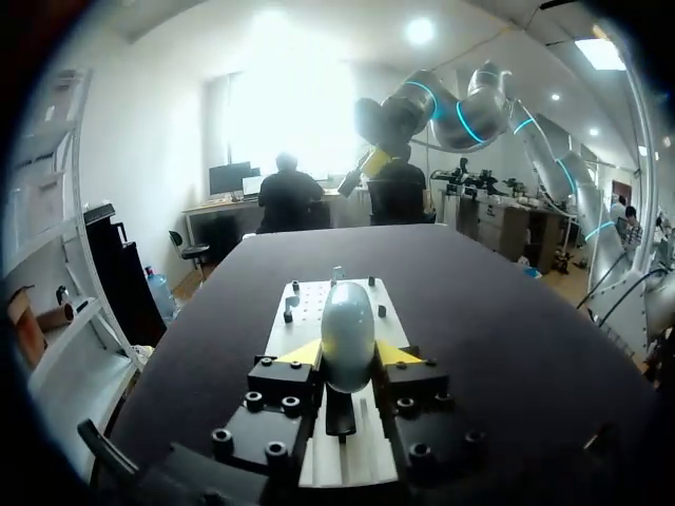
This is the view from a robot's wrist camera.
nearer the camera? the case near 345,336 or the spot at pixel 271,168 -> It's the case near 345,336.
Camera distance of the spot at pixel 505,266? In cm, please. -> 40.7 centimetres from the camera.
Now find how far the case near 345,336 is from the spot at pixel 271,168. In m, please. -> I'd say 2.943 metres.
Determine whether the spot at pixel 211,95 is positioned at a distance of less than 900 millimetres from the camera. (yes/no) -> No
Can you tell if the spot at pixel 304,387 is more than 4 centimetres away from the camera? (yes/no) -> Yes
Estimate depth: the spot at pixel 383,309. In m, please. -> Maybe 0.273 metres.
